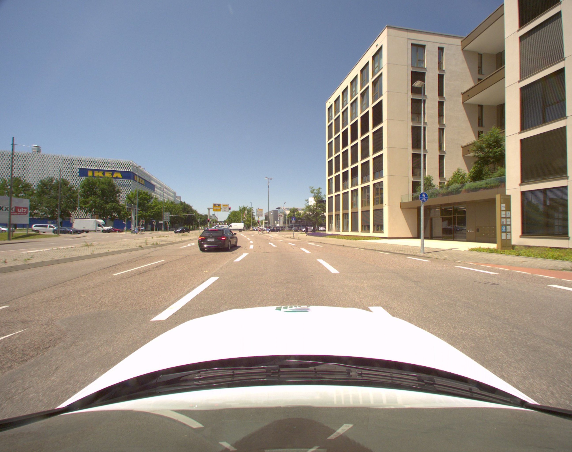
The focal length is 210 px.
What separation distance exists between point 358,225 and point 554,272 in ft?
83.9

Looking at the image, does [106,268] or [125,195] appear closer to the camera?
[106,268]

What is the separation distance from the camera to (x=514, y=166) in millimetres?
14882

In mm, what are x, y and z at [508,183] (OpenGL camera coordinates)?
(15491, 2881, -15192)

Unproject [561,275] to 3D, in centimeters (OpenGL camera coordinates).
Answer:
(831, -152, -655)

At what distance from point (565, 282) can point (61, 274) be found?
1469 centimetres

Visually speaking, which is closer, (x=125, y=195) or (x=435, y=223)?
(x=435, y=223)

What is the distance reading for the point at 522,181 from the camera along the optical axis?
14.6 meters

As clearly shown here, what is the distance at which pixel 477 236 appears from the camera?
68.1ft

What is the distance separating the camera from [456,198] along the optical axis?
20.3 meters

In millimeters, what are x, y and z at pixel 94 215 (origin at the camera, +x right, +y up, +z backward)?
(-63508, 2863, -69446)

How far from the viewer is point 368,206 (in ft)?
99.1

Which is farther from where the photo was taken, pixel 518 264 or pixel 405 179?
pixel 405 179

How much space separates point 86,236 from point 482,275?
51522 millimetres

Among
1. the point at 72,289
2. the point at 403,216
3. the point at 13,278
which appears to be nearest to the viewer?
the point at 72,289

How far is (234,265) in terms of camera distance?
26.5 feet

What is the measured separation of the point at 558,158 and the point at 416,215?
564 inches

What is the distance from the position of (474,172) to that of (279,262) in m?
24.7

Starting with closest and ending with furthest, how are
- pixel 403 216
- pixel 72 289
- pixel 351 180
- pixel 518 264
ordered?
1. pixel 72 289
2. pixel 518 264
3. pixel 403 216
4. pixel 351 180

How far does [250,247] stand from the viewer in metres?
15.2

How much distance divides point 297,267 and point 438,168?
1136 inches

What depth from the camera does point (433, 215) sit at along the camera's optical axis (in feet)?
92.5

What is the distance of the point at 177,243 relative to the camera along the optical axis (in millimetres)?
19769
